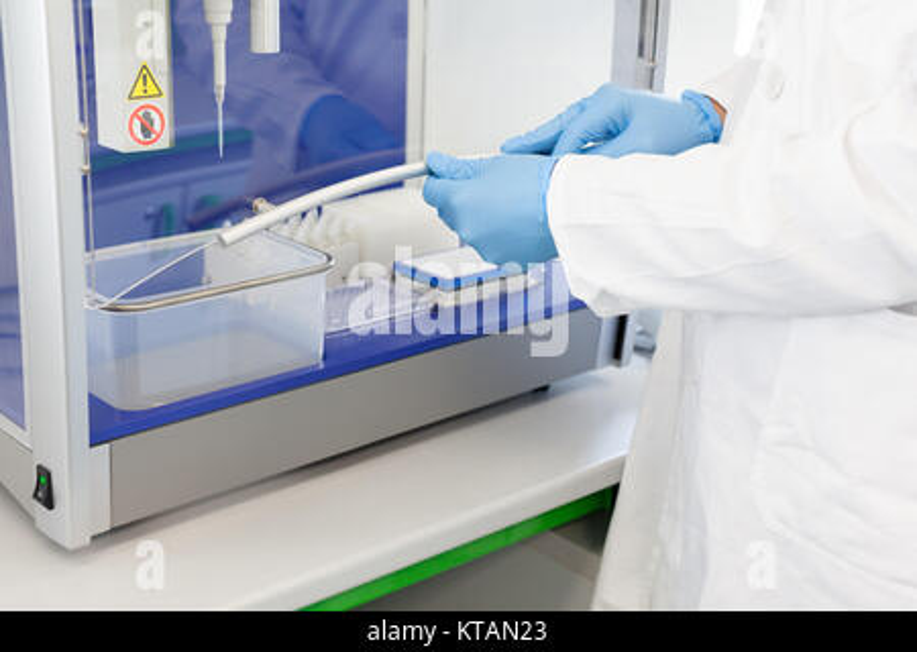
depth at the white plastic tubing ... 1.30 m
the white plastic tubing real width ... 0.01 m
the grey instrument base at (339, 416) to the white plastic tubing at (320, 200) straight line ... 0.20 m
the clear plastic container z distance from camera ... 1.33 m
